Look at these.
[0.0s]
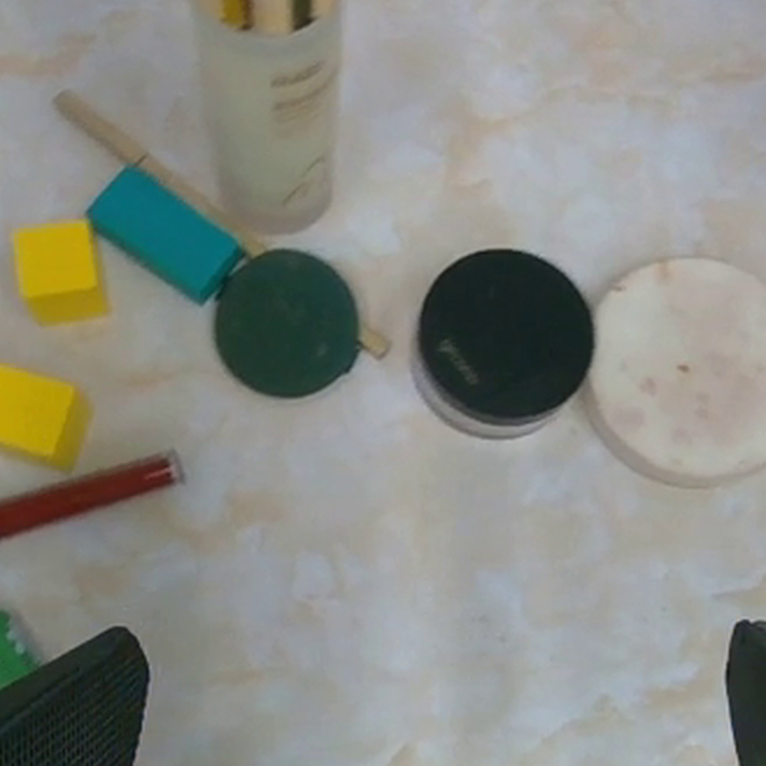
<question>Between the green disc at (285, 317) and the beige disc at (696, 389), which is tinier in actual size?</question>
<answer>the green disc</answer>
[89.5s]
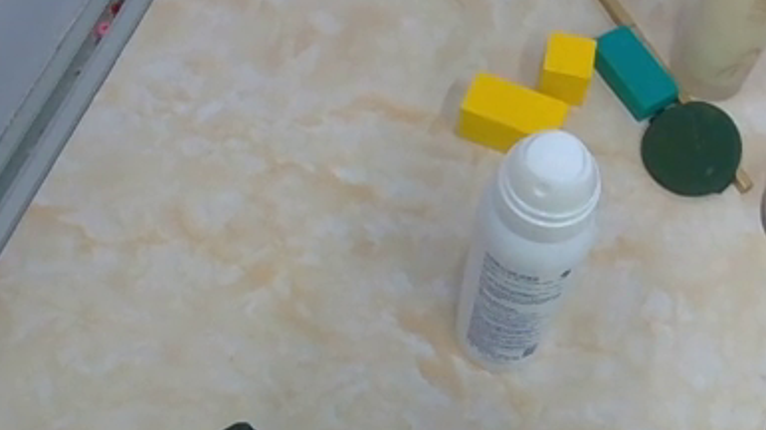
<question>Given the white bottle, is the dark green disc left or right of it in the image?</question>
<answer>right</answer>
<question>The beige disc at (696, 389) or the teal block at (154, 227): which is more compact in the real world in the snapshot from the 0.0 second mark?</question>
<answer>the teal block</answer>
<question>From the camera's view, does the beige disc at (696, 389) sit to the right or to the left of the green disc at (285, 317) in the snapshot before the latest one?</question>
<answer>right</answer>
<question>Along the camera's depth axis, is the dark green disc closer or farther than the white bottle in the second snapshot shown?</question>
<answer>farther</answer>
